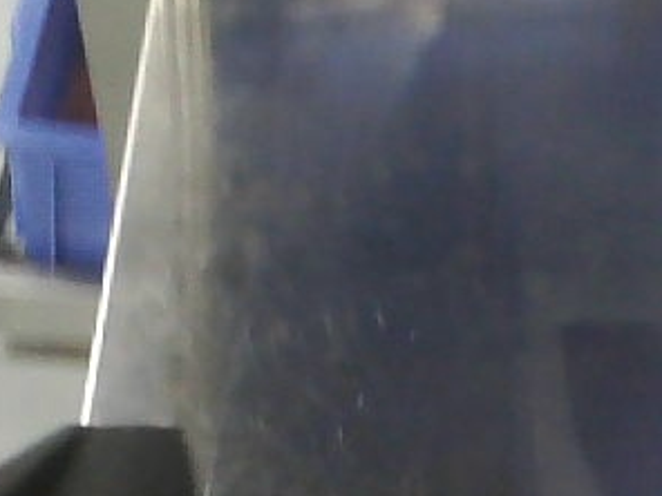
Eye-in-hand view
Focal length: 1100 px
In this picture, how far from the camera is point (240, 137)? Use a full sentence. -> The distance between the lens and point (240, 137) is 40.0 cm.
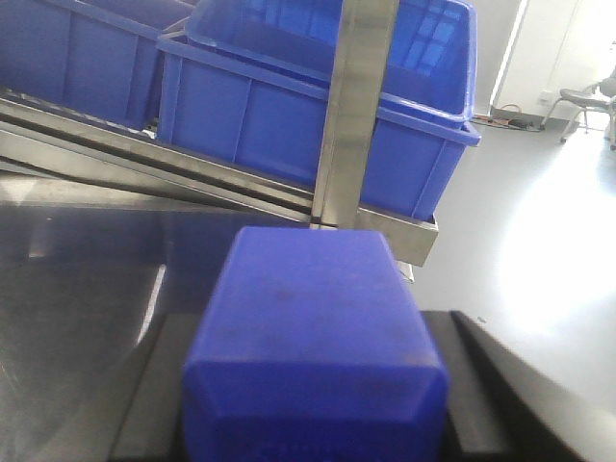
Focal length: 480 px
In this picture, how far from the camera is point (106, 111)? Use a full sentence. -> The distance between the lens and point (106, 111) is 77.0 cm.
